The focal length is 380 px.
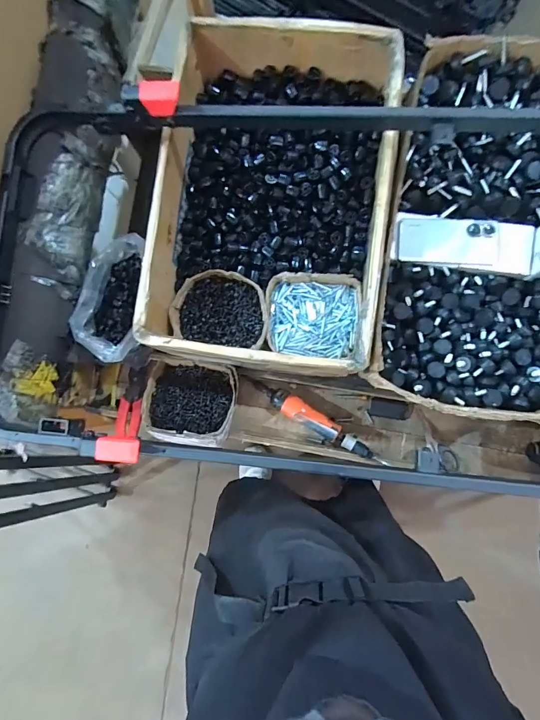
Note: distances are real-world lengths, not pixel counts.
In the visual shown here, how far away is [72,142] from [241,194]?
27.1 centimetres

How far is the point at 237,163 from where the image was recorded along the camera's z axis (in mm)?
662

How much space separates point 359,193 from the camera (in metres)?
0.648

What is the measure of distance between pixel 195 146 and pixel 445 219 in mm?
453

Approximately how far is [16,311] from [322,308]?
479 mm

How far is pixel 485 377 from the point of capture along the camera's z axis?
1.968 feet

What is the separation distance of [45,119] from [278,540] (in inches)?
26.82

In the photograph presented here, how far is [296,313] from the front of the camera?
656mm

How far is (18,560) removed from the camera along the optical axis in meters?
1.364

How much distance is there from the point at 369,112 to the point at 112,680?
1.816 metres

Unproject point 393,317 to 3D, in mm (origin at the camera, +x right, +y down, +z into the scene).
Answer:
(203, -70, 623)

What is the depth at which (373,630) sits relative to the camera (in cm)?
29.6

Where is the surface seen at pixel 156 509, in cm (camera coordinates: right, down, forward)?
(-43.5, 57.0, 144.2)

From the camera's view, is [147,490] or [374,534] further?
[147,490]

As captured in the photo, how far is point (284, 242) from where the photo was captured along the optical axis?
673mm

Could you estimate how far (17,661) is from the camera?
4.381 ft

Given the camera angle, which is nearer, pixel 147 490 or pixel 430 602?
pixel 430 602

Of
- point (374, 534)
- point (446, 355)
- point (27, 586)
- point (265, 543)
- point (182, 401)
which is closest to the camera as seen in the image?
point (265, 543)

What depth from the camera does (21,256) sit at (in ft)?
1.862

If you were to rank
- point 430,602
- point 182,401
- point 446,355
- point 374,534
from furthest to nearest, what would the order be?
point 182,401 > point 446,355 > point 374,534 > point 430,602

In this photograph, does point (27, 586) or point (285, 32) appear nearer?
point (285, 32)

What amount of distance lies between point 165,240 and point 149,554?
50.36 inches

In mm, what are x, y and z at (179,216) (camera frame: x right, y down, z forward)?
(-158, -250, 656)
